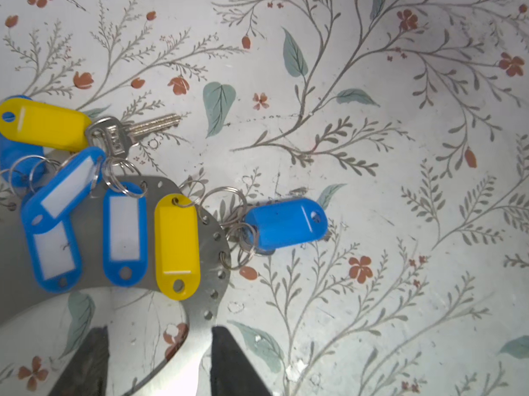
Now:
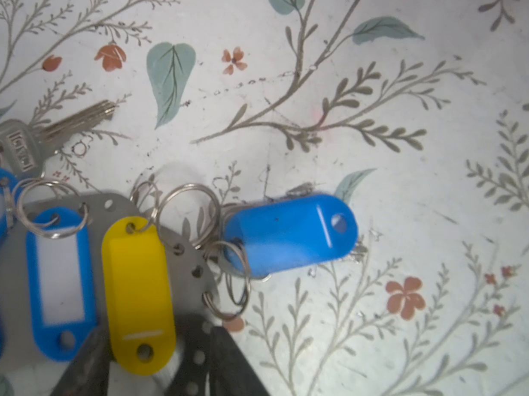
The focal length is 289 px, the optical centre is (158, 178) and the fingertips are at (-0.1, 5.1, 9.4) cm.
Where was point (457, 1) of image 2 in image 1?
[400, 86]
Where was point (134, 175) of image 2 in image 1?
[189, 167]
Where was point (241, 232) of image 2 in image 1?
[254, 219]
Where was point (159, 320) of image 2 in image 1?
[190, 264]
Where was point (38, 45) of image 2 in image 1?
[129, 69]
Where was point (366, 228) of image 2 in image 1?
[338, 221]
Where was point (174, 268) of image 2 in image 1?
[202, 232]
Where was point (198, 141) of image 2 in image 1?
[234, 150]
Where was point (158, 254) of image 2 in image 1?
[192, 221]
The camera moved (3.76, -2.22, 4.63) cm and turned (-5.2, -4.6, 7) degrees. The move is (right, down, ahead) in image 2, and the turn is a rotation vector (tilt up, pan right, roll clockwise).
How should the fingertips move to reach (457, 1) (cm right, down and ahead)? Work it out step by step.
Match in image 1: (400, 86)
Lens distortion: small, but non-square pixels can throw off triangulation
Estimated depth ~ 11.7 cm
Right of the camera ~ 12.2 cm
Down from the camera ~ -6.7 cm
From the fingertips = (right, down, depth) - fingertips = (12.2, -6.7, 11.7) - (-0.1, 5.1, 9.4) = (12.3, -11.8, 2.3) cm
Between the fingers? no
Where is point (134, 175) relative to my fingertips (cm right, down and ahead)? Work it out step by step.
Match in image 1: (189, 167)
Lens distortion: small
With the camera's turn undone = (189, 167) rotated by (5.2, 4.6, -7) degrees = (210, 135)
Disparity in x = 210 - 134 = 76 px
Pixels from centre = 210 - 158 = 52 px
Depth = (focal length * move right - pixels from centre * move ahead) / disparity = (289 * 3.76 - 52 * 4.63) / 76 = (1086.64 - 240.76) / 76 = 845.88 / 76 = 11.1 cm
Right of the camera = (x - centre x) * depth / focal length = (134 - 158) * 11.1 / 289 = -0.9 cm
Down from the camera = (y - centre y) * depth / focal length = (175 - 178) * 11.1 / 289 = -0.1 cm
From the fingertips = (right, down, depth) - fingertips = (-0.9, -0.1, 11.1) - (-0.1, 5.1, 9.4) = (-0.8, -5.2, 1.7) cm
Between the fingers? no
